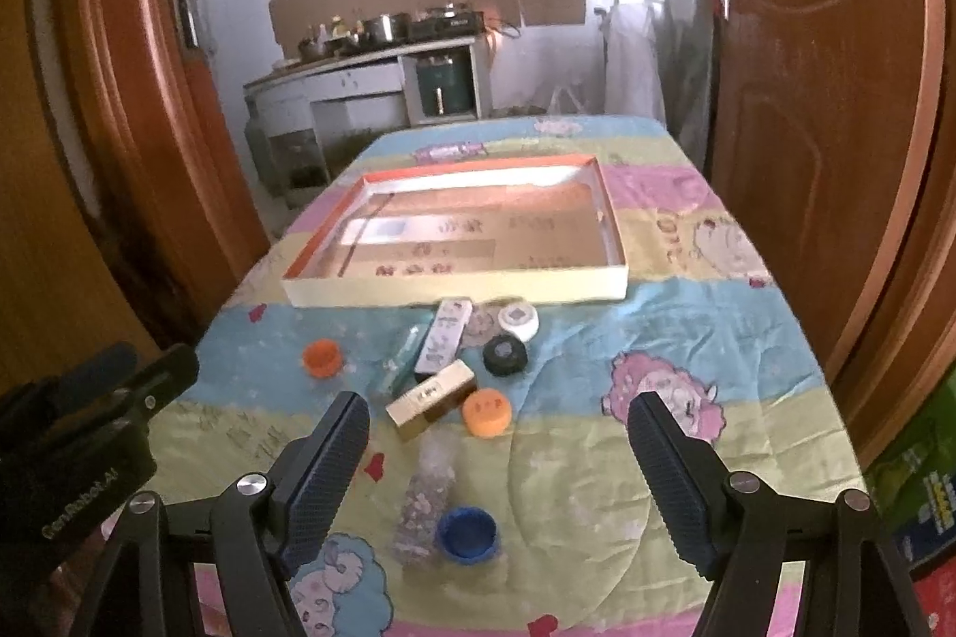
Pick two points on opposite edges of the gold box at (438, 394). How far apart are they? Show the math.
Real size ≈ 6.0 cm
Edge pixels: (394, 426), (472, 370)
Apparent size = √((472 - 394)² + (426 - 370)²) = 96 px
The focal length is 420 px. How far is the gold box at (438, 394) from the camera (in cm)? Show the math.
Distance from the camera = focal length × real size / apparent size = 420 × 6.0 / 96 = 26.2 cm
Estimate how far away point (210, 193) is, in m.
0.36
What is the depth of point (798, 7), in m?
0.49
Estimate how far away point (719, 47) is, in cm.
96.7
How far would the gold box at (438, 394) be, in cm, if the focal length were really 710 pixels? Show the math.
Distance from the camera = focal length × real size / apparent size = 710 × 6.0 / 96 = 44.4 cm
